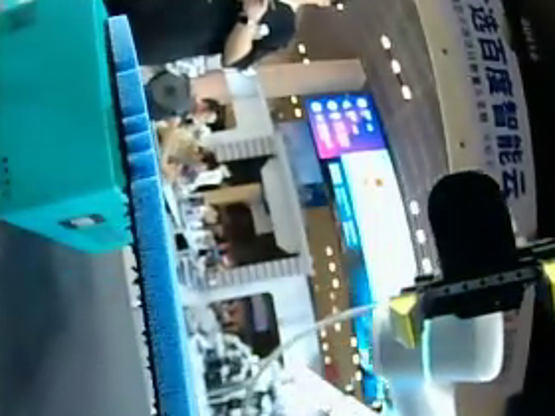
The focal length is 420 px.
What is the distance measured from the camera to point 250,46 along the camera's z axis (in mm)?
1672

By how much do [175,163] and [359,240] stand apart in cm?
422.0

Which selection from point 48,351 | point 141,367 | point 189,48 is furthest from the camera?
point 189,48

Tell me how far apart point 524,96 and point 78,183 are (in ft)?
23.608

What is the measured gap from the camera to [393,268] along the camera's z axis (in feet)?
22.824

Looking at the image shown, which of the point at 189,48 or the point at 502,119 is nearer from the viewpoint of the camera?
the point at 189,48

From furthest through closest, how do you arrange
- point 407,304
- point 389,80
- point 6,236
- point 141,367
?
point 389,80 → point 141,367 → point 6,236 → point 407,304

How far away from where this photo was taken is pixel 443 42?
229.54 inches

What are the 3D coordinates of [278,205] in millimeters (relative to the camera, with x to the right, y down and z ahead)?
(18, -50, 6992)

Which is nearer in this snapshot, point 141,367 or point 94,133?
point 94,133

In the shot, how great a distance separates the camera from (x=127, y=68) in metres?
0.092

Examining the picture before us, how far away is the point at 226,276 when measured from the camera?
21.336 feet

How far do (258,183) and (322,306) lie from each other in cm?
228.5

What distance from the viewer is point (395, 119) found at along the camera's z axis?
7368 mm

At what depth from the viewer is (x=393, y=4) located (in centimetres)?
682.7

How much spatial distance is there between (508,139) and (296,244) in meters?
4.067

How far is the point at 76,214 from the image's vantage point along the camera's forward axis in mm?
445

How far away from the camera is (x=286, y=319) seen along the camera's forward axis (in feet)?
22.288

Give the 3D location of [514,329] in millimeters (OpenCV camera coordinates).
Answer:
(3615, 1594, 5365)

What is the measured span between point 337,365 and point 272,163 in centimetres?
353.9

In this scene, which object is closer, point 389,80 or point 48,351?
point 48,351

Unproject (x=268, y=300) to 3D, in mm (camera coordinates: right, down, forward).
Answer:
(-129, 1460, 6585)

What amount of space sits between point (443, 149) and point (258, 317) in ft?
13.187
